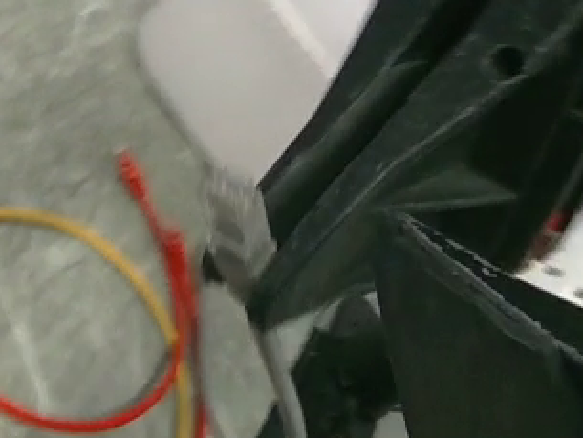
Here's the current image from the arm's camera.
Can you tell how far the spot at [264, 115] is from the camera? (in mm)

Depth: 570 mm.

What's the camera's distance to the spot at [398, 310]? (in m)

The spot at [398, 310] sits about 0.143 m away.

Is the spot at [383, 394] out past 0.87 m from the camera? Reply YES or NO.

NO

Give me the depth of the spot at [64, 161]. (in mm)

It's about 490 mm away.

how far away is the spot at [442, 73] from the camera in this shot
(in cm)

16.9 cm, roughly.

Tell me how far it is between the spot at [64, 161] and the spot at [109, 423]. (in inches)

They're about 7.1 in apart.

